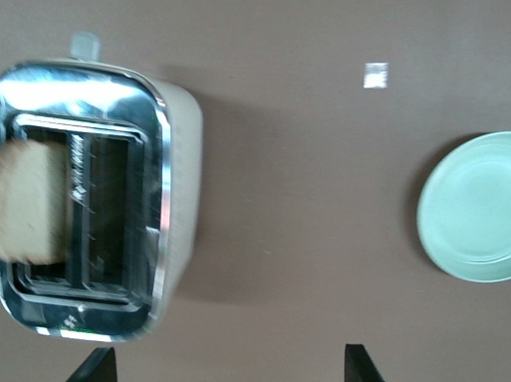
1. With 0.058m more along my pointing direction, would I still be short of the slice near (20, 219)? True or false?
true
2. I need the distance between the fingertips and the toaster near (128, 127).
approximately 0.213m
3. do i go right to grab the slice near (20, 219)? True or false?
false
